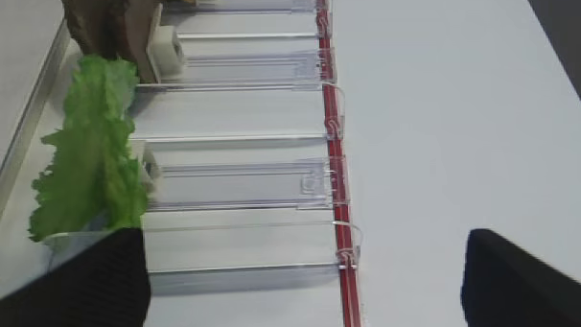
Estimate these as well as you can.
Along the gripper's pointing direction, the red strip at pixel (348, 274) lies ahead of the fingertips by 0.14 m.
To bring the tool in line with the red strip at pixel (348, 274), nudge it right.
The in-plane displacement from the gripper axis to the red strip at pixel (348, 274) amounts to 0.03 m to the right and 0.11 m down.
